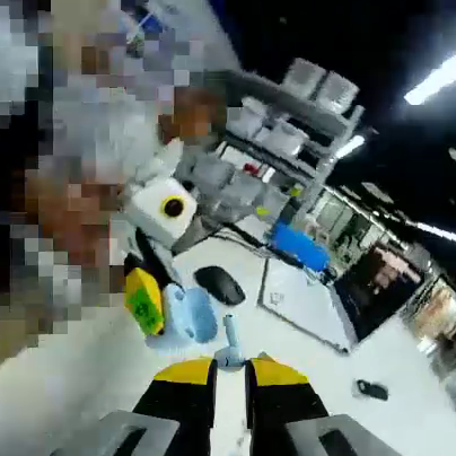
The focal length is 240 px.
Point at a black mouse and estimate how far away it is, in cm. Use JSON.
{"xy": [212, 277], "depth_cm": 41.6}
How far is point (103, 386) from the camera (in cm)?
16.6
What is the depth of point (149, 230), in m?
0.241
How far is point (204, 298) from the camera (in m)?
0.183
